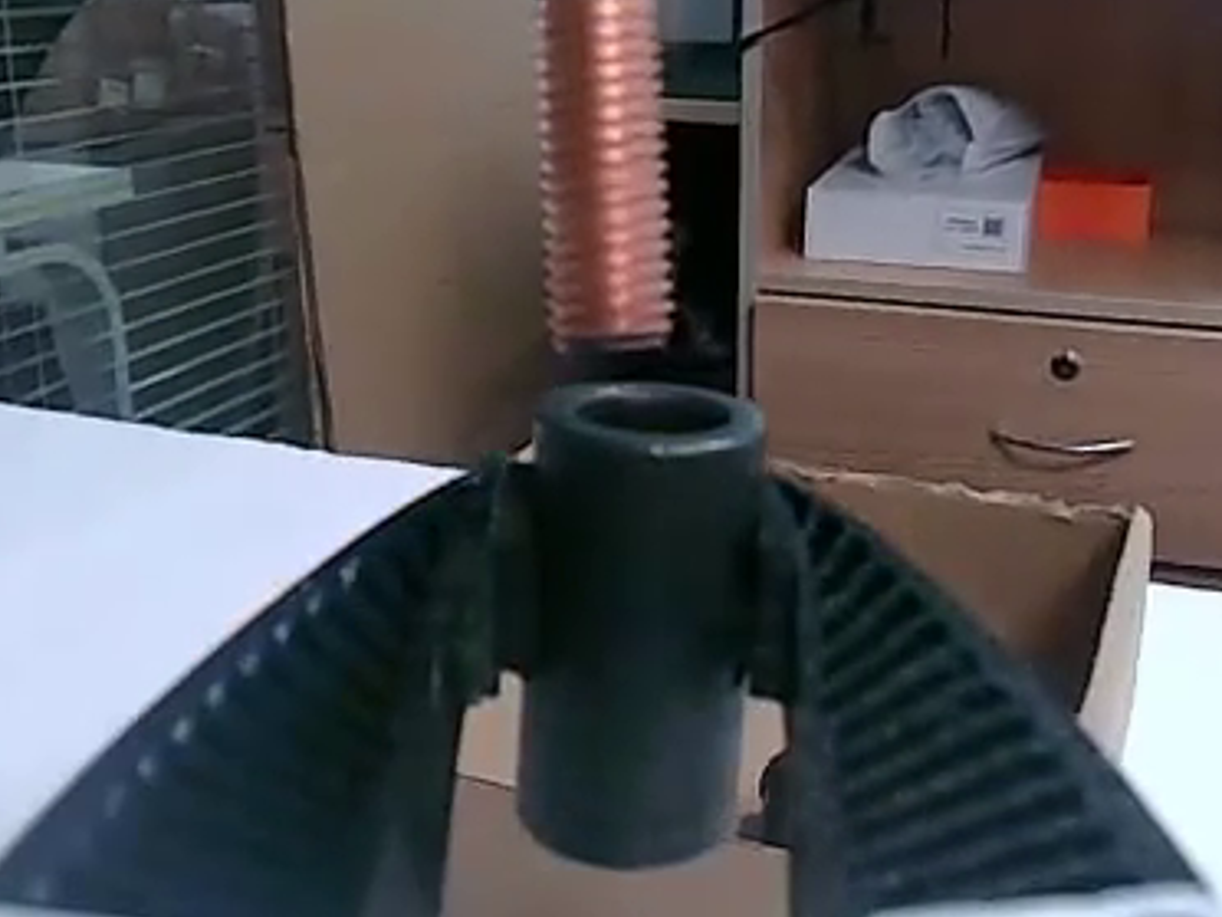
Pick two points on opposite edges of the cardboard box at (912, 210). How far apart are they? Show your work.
Real span ≈ 18.7 cm
Edge pixels: (806, 209), (1029, 213)
Span in the image = sqrt((1029 - 806)^2 + (213 - 209)^2) = 223 px
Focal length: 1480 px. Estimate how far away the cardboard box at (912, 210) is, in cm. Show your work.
Distance from the camera = focal length * real span / span in the image = 1480 * 18.7 / 223 = 124.1 cm
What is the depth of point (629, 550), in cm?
12.3
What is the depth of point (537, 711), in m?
0.131
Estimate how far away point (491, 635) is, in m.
0.120
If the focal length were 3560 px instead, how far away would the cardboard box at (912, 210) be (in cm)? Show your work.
Distance from the camera = focal length * real span / span in the image = 3560 * 18.7 / 223 = 298.5 cm
